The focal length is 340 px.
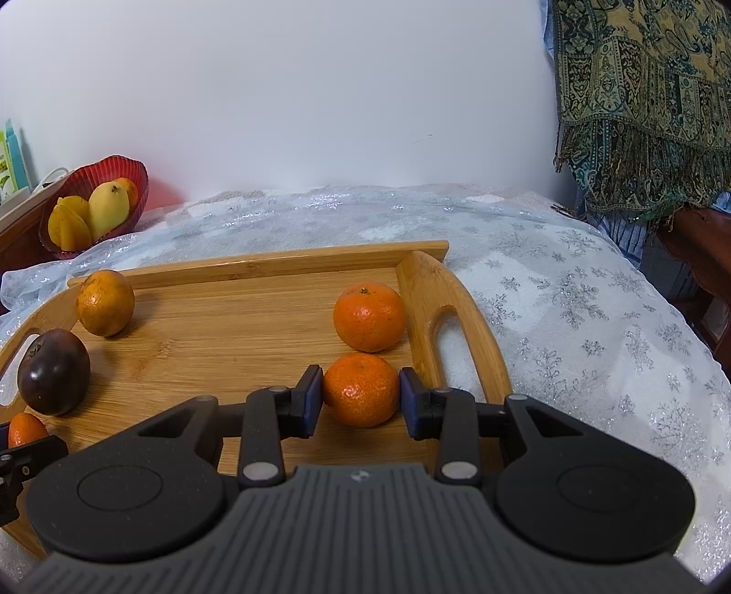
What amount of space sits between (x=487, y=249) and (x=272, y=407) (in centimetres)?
28.2

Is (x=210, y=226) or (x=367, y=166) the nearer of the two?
(x=210, y=226)

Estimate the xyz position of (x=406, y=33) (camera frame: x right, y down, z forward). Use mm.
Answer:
(70, -408, 421)

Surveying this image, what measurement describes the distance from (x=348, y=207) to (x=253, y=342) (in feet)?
0.834

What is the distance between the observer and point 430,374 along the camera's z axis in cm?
17.7

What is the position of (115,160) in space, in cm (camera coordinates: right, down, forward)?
(-45.3, -24.1, 46.7)

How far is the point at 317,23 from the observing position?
0.410 metres

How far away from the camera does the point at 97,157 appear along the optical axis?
1.663 ft

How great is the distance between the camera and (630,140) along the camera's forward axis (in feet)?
1.166

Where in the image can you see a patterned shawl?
(648, 92)

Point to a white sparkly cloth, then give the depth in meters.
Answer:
[570,297], 0.249 meters

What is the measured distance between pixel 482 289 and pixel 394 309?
4.16 inches

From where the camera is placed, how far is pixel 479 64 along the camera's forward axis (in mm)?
446

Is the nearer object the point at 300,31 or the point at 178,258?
the point at 178,258

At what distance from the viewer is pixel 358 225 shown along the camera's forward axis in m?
0.372

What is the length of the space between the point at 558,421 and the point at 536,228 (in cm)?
34.8

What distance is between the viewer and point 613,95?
32.8 cm

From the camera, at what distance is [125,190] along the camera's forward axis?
1.329ft

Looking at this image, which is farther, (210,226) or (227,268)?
(210,226)
